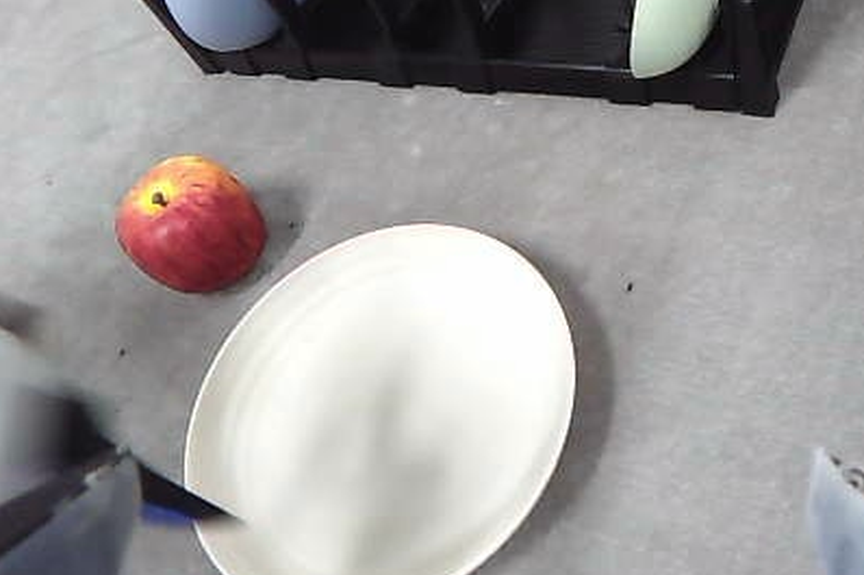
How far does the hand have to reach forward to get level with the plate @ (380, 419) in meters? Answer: 0.312 metres
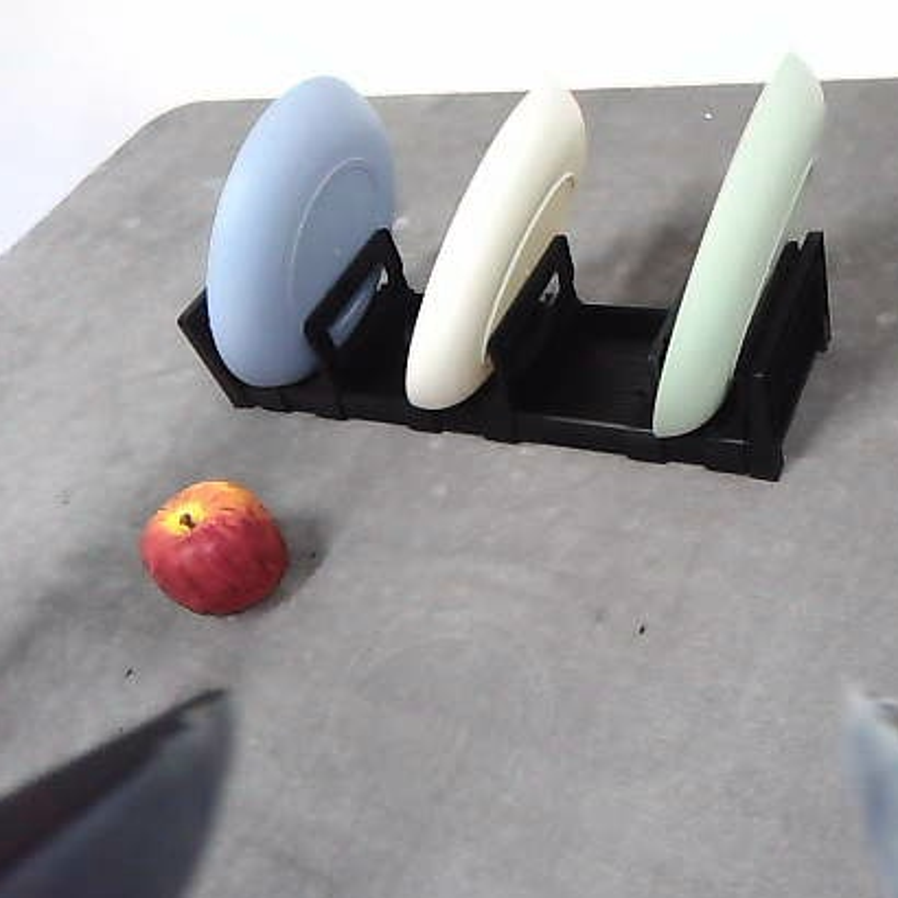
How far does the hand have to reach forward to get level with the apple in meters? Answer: 0.380 metres
